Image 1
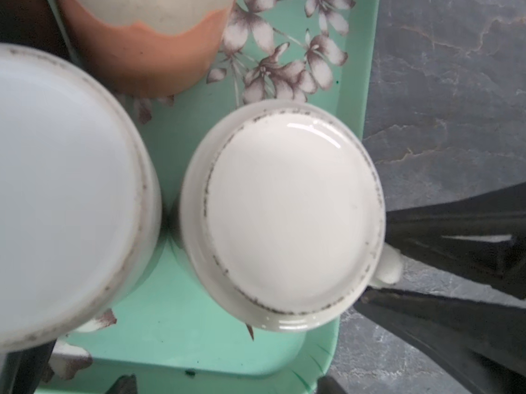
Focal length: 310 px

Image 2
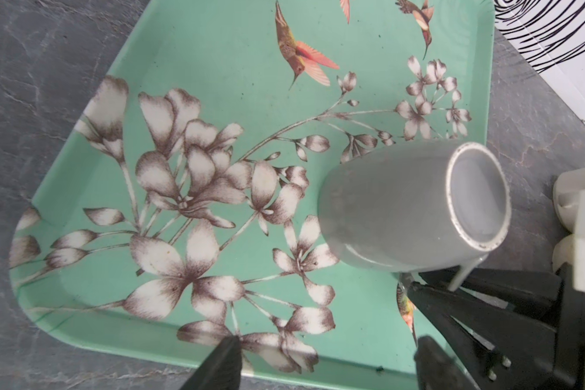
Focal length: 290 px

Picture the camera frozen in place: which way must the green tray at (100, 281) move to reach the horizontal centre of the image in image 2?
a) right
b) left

a

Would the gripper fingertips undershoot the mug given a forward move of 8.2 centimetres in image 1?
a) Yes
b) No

b

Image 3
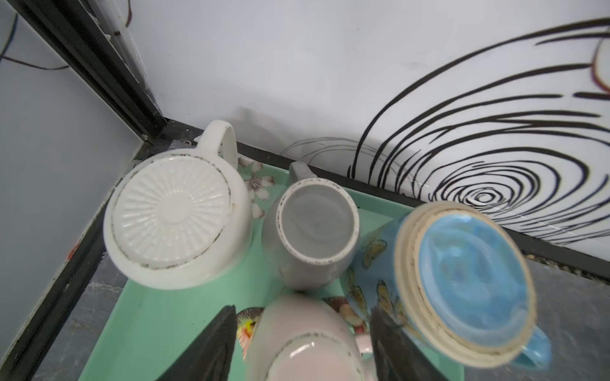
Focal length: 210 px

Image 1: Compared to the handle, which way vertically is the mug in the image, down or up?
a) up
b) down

a

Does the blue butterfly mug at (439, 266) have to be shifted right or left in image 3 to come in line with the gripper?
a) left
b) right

a

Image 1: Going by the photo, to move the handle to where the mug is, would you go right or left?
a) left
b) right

b

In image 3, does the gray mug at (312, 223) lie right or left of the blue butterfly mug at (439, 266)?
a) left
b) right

a

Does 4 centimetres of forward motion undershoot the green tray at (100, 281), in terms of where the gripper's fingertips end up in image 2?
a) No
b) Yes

b

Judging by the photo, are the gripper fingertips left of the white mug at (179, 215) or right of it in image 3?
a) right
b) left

a

